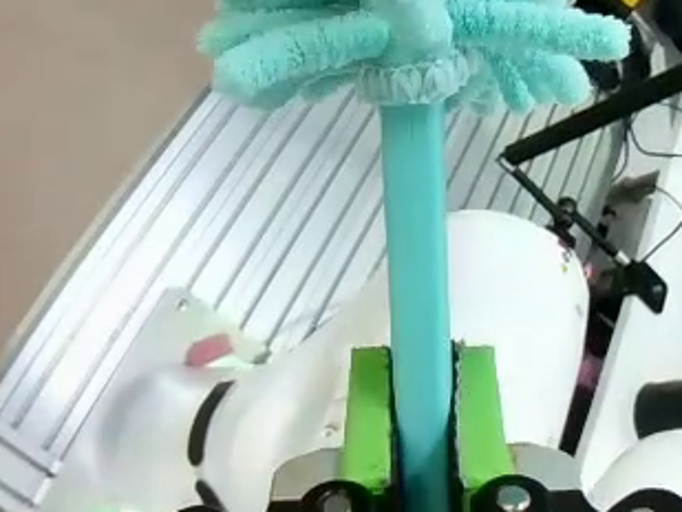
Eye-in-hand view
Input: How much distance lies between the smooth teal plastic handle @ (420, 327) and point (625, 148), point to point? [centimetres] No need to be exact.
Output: approx 101 cm
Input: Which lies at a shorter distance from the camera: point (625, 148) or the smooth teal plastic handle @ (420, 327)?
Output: The smooth teal plastic handle @ (420, 327), by the look of it.
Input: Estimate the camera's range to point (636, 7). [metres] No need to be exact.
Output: Depth: 1.10 m.
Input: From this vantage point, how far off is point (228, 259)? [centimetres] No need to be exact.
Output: Maybe 72 cm.
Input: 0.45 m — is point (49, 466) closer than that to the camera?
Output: no
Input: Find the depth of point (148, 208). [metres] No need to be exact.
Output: Depth: 0.69 m.
